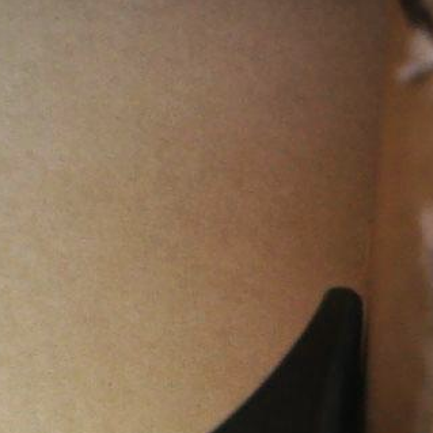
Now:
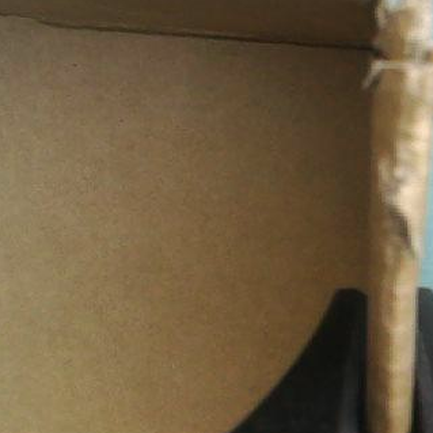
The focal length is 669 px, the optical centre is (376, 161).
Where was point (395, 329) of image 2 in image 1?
moved
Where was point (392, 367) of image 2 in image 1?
moved
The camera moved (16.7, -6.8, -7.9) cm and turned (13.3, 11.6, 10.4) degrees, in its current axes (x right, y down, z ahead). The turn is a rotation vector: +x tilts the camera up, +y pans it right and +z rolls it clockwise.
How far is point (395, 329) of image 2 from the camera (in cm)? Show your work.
Same point in image 1: it moved, so can't triangulate
Estimated depth ≈ 8.6 cm
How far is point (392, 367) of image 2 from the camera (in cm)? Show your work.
Same point in image 1: it moved, so can't triangulate
Estimated depth ≈ 8.5 cm
